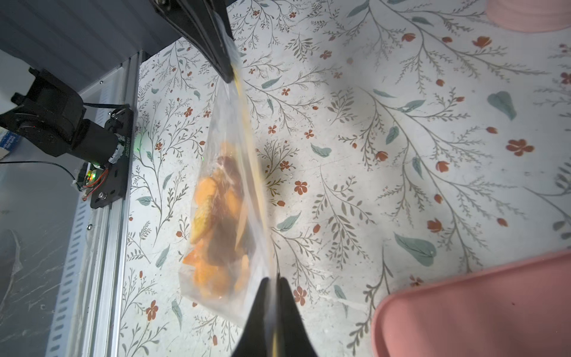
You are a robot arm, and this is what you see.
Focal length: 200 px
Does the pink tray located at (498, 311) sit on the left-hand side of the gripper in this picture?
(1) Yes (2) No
2
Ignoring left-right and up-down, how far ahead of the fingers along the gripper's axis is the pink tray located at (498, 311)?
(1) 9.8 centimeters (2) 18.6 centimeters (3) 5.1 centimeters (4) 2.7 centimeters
4
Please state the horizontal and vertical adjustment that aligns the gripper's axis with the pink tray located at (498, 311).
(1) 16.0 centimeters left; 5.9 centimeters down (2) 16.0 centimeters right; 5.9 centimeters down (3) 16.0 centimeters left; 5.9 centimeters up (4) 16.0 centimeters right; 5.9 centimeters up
2
